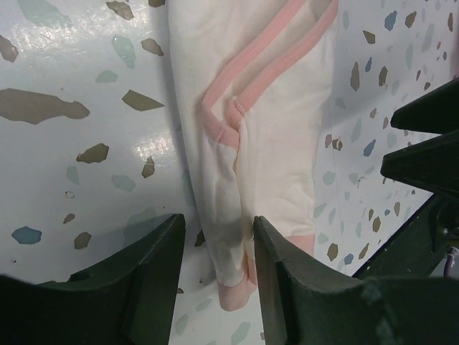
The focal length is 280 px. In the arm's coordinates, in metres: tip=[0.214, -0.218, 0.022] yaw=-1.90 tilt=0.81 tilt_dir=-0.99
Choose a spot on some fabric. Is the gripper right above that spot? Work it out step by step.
Fabric: at (252, 61)
Going straight down, the gripper lands at: (218, 221)
Offset right in the picture: about 0.019 m
Offset up in the picture: about 0.080 m
Picture right, in the arm's axes = (cos(yaw), sin(yaw)) = (cos(-1.90), sin(-1.90)) = (-0.323, -0.946)
Picture up, in the arm's axes = (-sin(yaw), cos(yaw)) = (0.946, -0.323)
Move = offset right * picture right + offset up * picture up = 0.019 * (-0.323, -0.946) + 0.080 * (0.946, -0.323) = (0.070, -0.044) m
New position = tip + move = (0.214, -0.218) + (0.070, -0.044) = (0.284, -0.262) m
Distance to move = sqrt(0.070^2 + (-0.044)^2) = 0.083 m
Lined up (within 0.02 m)? 0.083 >= 0.02, so no
